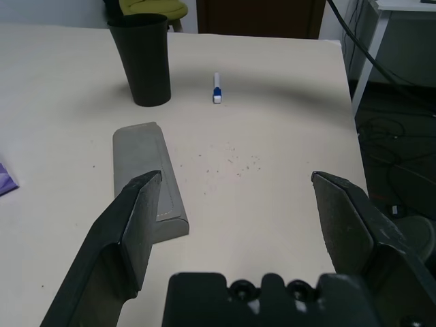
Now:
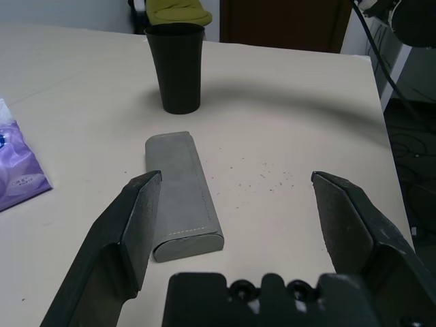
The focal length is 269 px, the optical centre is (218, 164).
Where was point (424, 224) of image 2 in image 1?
[403, 202]
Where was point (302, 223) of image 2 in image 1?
[267, 204]
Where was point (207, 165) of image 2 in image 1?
[176, 154]
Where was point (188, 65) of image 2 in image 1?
[153, 55]
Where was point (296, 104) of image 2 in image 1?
[266, 90]
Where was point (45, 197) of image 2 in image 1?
[12, 197]
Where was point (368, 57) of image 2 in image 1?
[339, 41]
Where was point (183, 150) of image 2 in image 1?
[149, 140]
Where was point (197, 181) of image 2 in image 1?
[162, 169]
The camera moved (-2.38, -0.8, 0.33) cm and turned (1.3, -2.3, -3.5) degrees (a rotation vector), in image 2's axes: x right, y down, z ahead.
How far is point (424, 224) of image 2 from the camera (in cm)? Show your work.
In image 1: (403, 202)
Lens distortion: small
Without the rotation = (403, 202) rotated by (-1.3, 2.3, 3.5) degrees = (417, 221)
Shift in x = 417 - 424 = -7 px, too small to triangulate
Depth ≈ 115.1 cm
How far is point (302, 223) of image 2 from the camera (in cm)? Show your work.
In image 1: (267, 204)
Lens distortion: small
Without the rotation = (267, 204) rotated by (-1.3, 2.3, 3.5) degrees = (276, 214)
Shift in x = 276 - 302 = -26 px
Pixels from centre = 276 - 218 = 58 px
Depth = (focal length * move right - pixels from centre * move ahead) / shift = (269 * (-2.38) - 58 * 0.33) / (-26) = (-640.22 - 19.14) / (-26) = -659.36 / (-26) = 25.4 cm
